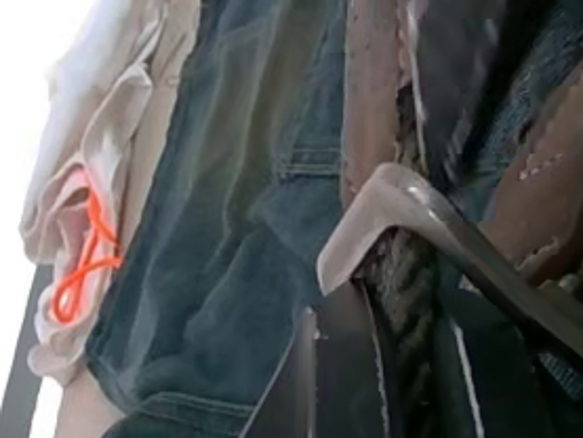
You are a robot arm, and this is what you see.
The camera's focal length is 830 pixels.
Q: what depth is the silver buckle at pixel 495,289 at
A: about 8.1 cm
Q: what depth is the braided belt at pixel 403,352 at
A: about 7.9 cm
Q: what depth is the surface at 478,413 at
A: about 6.5 cm
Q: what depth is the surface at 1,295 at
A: about 75.7 cm
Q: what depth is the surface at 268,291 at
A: about 28.0 cm
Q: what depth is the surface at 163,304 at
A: about 36.0 cm
